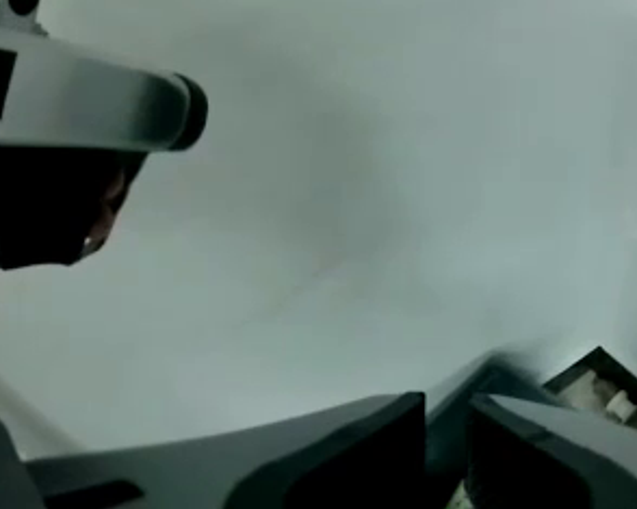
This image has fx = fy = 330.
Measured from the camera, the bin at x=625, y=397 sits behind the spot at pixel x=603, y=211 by 8.7cm.
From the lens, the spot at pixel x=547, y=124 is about 27.2cm away.
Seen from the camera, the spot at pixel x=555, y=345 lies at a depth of 46.2cm.
